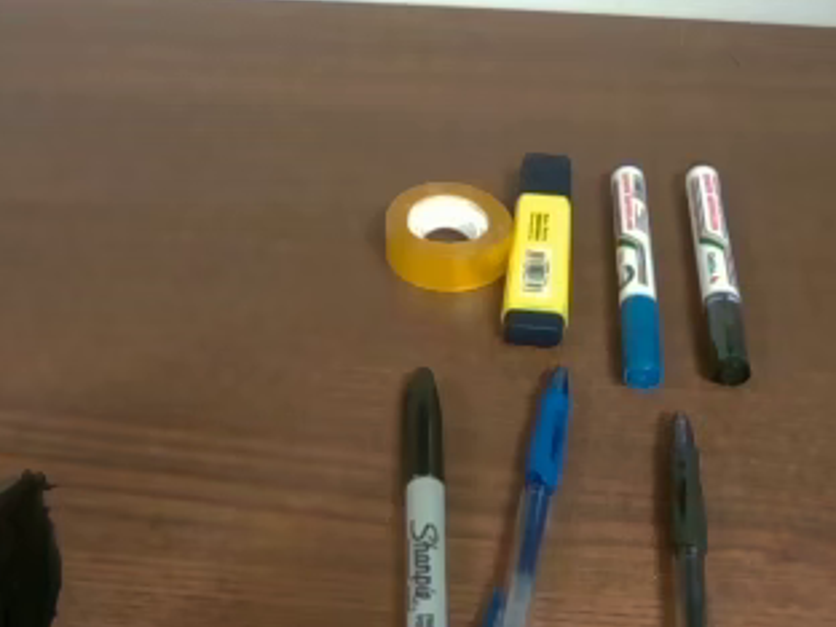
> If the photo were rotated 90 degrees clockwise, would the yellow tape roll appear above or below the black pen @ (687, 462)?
above
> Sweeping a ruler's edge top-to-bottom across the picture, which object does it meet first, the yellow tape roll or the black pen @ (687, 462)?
the yellow tape roll
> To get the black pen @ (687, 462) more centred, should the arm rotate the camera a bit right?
yes
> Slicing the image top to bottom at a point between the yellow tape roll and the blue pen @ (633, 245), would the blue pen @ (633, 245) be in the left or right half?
right
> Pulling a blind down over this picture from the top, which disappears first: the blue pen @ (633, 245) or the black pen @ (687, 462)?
the blue pen
